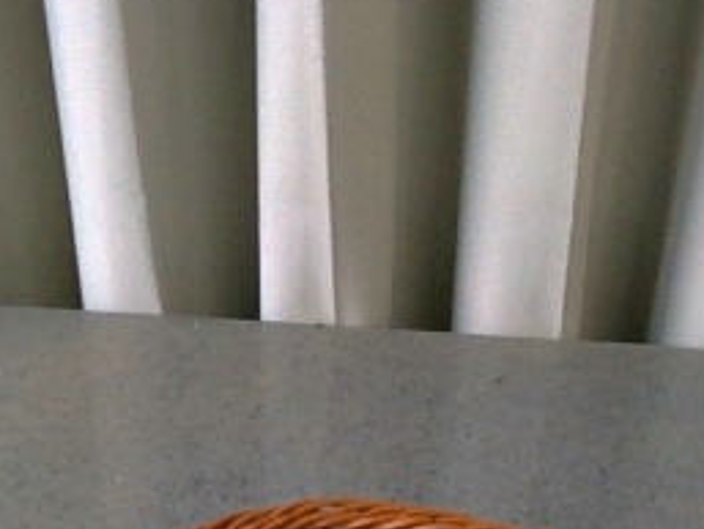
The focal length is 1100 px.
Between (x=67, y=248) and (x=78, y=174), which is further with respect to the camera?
(x=67, y=248)

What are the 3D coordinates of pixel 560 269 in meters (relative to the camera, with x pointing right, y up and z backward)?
(0.126, -0.005, -0.678)

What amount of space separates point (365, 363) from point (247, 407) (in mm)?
85

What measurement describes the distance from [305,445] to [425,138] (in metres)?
0.206

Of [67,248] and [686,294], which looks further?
[67,248]

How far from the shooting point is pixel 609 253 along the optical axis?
695mm

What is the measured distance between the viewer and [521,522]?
0.521m

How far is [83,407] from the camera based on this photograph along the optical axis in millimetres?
618

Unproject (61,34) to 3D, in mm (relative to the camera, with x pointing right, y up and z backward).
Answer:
(-167, 130, -646)

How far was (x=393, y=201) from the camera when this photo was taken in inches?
26.87

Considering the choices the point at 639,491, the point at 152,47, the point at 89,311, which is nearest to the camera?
the point at 639,491

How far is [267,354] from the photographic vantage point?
676 mm

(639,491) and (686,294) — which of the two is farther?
(686,294)

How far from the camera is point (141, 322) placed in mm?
715

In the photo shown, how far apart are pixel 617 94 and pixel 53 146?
0.361 meters

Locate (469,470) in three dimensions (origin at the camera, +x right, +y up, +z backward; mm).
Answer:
(61, -107, -563)

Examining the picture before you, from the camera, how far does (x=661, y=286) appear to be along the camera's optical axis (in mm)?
715

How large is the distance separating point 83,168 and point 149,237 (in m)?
0.058

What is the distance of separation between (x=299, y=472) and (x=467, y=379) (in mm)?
139

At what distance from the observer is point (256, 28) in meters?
0.682

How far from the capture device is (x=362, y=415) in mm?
611

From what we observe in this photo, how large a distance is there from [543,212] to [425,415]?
144 mm

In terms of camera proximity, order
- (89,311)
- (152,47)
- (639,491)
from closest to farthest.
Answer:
1. (639,491)
2. (152,47)
3. (89,311)
